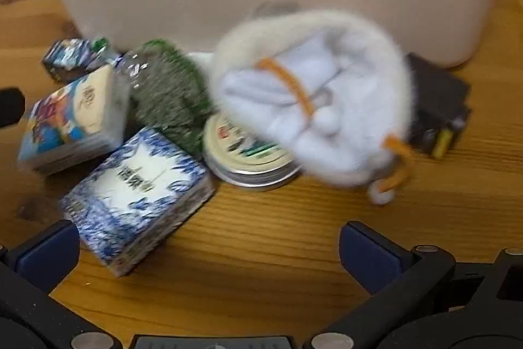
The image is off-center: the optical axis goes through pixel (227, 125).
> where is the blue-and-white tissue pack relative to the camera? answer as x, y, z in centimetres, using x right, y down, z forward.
[-3.0, 2.6, 18.6]
